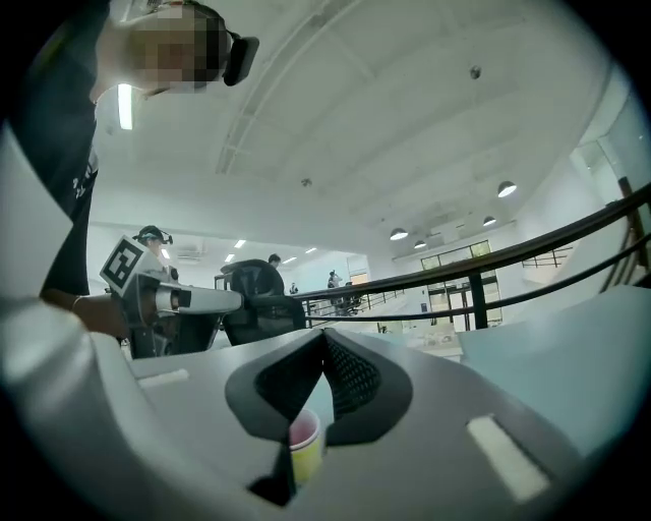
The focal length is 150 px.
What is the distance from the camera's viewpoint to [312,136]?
2.399m

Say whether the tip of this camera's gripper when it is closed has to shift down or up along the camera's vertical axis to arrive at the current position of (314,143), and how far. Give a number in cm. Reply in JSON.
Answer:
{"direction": "up", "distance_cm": 214.2}

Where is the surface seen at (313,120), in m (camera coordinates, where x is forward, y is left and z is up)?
(2.091, 0.222, 2.224)

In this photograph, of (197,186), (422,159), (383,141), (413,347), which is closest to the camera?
(413,347)

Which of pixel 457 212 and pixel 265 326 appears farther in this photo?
pixel 457 212

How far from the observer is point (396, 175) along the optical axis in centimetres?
357.7

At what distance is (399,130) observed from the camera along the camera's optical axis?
92.47 inches

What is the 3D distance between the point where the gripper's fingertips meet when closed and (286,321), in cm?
46.5

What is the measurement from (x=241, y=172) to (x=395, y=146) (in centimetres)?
328.1

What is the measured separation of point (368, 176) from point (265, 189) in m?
2.508

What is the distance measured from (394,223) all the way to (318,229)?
3.444 meters

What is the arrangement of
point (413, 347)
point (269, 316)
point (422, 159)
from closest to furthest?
point (413, 347), point (269, 316), point (422, 159)

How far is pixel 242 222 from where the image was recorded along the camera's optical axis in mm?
2846

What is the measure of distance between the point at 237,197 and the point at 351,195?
3.004 metres

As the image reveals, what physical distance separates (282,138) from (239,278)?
111.07 inches

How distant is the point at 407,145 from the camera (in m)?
2.673

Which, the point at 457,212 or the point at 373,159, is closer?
the point at 373,159

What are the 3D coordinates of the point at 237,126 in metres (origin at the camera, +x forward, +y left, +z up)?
(1.755, 1.371, 1.948)

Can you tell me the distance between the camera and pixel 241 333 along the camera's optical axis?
1.963 feet

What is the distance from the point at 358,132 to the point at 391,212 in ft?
11.101

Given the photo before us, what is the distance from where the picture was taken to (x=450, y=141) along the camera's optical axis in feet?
7.953

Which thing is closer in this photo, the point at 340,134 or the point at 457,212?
the point at 340,134

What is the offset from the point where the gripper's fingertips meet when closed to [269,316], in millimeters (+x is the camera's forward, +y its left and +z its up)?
(426, 210, -183)

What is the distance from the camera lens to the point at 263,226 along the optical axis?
3.173 metres

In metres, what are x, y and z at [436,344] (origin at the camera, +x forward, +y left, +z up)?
(0.363, -0.327, -0.271)

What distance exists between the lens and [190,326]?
0.486 ft

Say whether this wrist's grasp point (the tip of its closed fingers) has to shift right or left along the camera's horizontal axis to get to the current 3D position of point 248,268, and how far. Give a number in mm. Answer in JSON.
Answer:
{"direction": "left", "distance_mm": 302}
